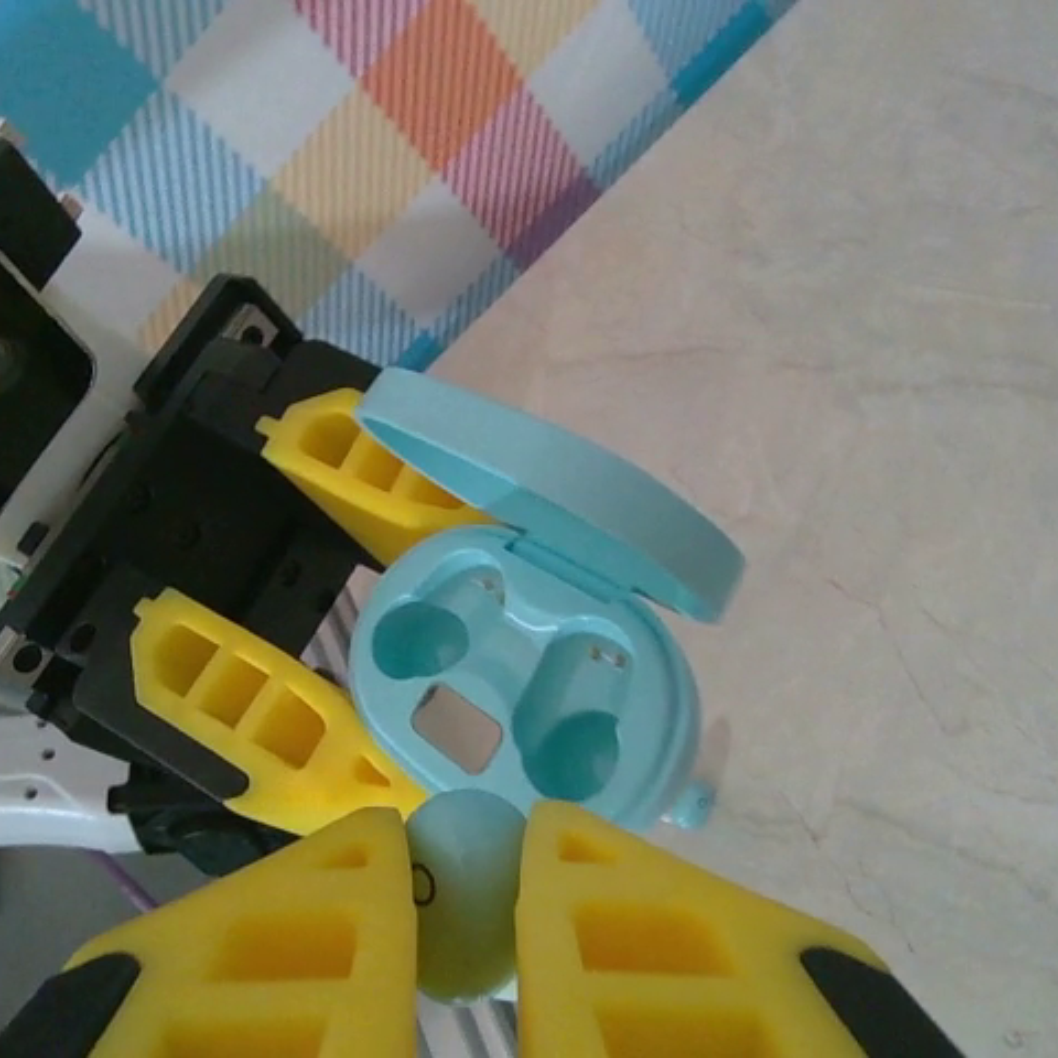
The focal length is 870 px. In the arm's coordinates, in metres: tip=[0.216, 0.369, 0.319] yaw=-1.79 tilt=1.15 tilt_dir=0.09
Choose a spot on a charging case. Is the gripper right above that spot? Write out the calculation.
Charging case: pixel (519, 684)
Where the gripper would land: (464, 858)
Error right in the image ≈ -0.004 m
Error up in the image ≈ 0.028 m
Image right, in the arm's axes = (cos(yaw), sin(yaw)) = (cos(-1.79), sin(-1.79)) = (-0.217, -0.976)
Image up, in the arm's axes = (-sin(yaw), cos(yaw)) = (0.976, -0.217)
Move = error right · image right + error up · image up = -0.004 · (-0.217, -0.976) + 0.028 · (0.976, -0.217) = (0.028, -0.002) m
Goal = tip + move = (0.216, 0.369) + (0.028, -0.002) = (0.244, 0.367) m
Distance to move = √(0.028² + (-0.002)²) = 0.028 m
Lined up (within 0.02 m)? 0.028 ≥ 0.02, so no
